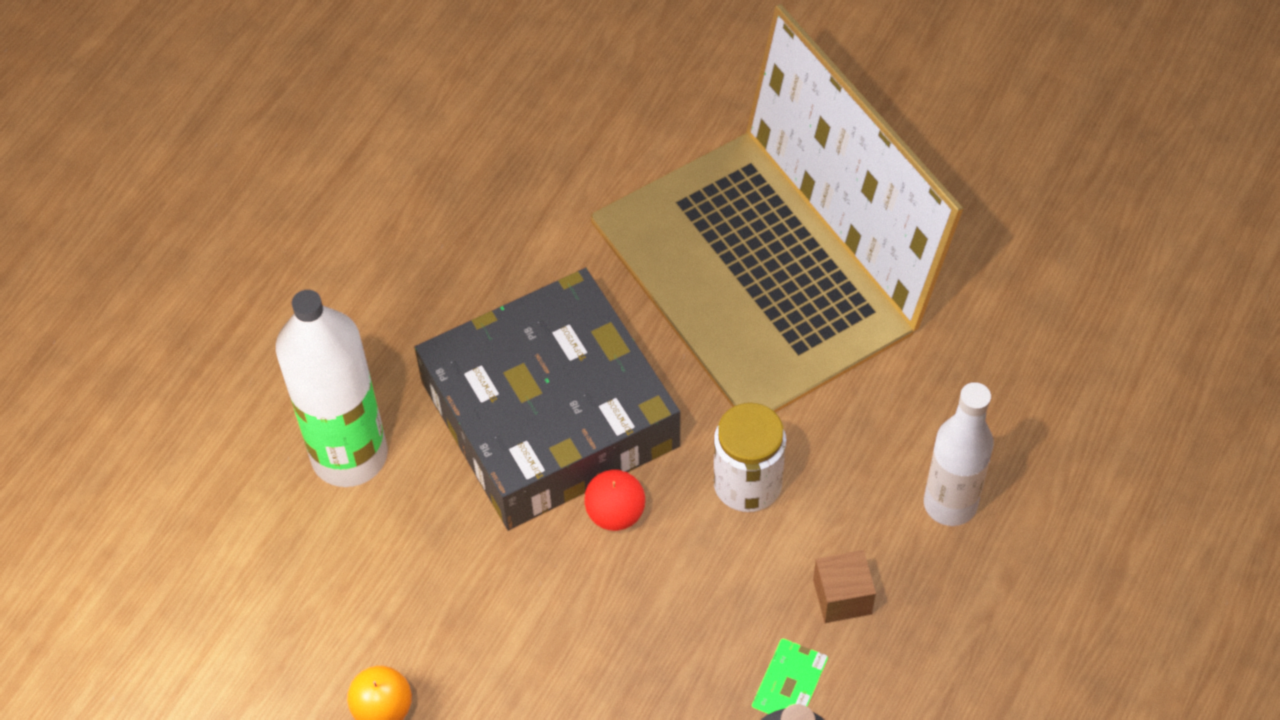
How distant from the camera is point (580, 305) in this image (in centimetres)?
234.0

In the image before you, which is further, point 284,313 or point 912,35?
point 912,35

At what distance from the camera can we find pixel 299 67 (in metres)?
2.640

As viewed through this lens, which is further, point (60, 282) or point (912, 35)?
point (912, 35)

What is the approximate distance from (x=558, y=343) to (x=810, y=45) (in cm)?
44.9

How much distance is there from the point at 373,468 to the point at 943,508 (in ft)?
2.088

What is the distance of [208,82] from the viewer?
2629 mm

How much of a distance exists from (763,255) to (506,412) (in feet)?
1.297

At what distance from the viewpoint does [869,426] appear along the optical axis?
2342 millimetres

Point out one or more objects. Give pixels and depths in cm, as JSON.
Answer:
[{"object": "cube", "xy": [844, 586], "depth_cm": 217.7}, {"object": "bottle", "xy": [331, 392], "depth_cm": 214.1}]

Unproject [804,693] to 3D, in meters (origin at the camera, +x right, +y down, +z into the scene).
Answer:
(0.174, 0.353, 2.169)

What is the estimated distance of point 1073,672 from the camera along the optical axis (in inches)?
85.72

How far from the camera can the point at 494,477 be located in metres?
2.223

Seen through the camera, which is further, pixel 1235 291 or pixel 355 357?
pixel 1235 291

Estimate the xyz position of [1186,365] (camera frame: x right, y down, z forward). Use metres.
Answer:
(0.634, 0.006, 2.377)

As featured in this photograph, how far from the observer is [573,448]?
7.350ft

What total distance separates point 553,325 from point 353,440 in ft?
0.871

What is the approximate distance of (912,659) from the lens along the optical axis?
7.180ft
